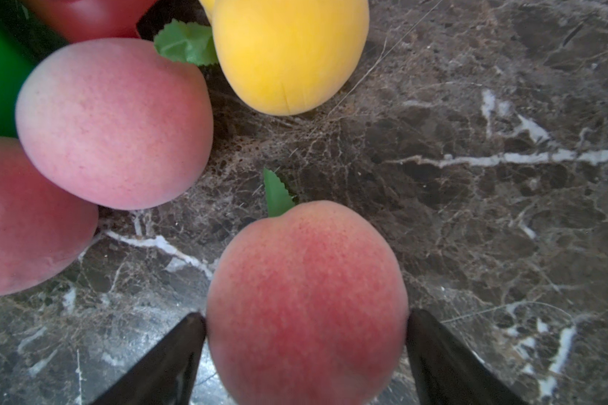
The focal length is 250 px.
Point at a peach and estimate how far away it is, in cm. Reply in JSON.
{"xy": [307, 306], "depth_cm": 7.8}
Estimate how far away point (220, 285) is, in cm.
8.8
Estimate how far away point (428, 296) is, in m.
0.143
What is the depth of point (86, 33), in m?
0.124
